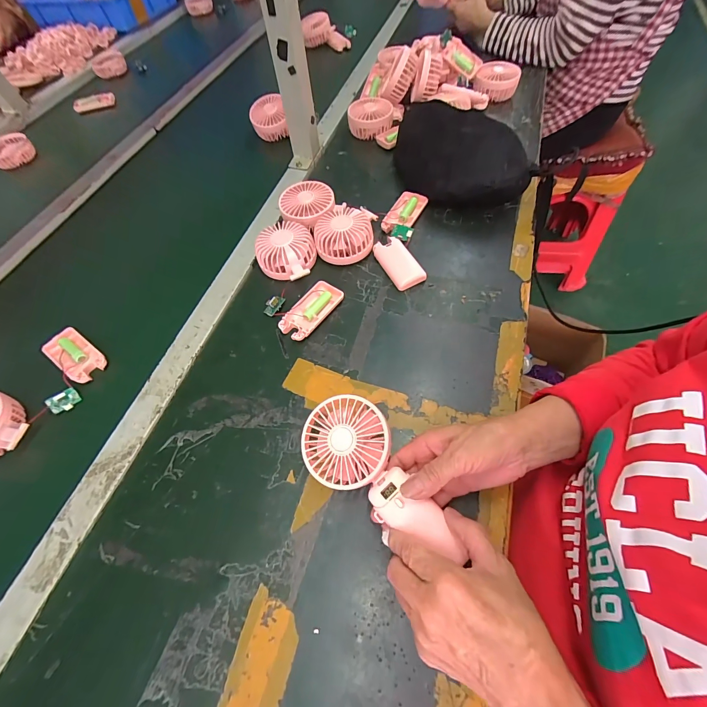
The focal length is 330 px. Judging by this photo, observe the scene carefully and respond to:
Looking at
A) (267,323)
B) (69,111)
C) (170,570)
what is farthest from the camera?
(69,111)

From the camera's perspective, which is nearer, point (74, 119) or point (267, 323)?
point (267, 323)

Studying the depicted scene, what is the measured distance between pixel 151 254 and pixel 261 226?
1.434 feet

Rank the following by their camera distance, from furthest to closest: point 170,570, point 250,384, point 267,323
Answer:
point 267,323, point 250,384, point 170,570

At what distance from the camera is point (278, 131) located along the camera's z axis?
0.661 metres

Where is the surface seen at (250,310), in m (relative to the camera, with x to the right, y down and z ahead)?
(-0.146, -0.061, 0.475)

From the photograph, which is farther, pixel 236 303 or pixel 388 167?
pixel 388 167

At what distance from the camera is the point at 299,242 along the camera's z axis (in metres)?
0.480

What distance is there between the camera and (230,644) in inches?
11.39

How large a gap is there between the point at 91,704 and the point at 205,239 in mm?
781

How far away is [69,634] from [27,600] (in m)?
0.054

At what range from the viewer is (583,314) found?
1309 millimetres

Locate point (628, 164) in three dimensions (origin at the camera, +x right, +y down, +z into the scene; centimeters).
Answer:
(74.9, -51.3, 91.1)

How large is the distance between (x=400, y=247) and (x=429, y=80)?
416mm

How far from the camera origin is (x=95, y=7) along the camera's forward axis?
90.5cm

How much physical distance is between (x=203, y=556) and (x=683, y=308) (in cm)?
165.4

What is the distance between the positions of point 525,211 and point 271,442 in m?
0.513

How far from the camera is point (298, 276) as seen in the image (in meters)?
0.473

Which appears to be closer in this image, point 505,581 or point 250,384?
point 505,581

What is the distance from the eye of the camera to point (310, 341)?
44.1cm

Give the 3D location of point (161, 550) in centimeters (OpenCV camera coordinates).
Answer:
(-18.8, 19.4, 32.9)

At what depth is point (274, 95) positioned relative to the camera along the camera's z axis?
659 mm

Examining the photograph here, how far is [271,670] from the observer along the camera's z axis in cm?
27.9
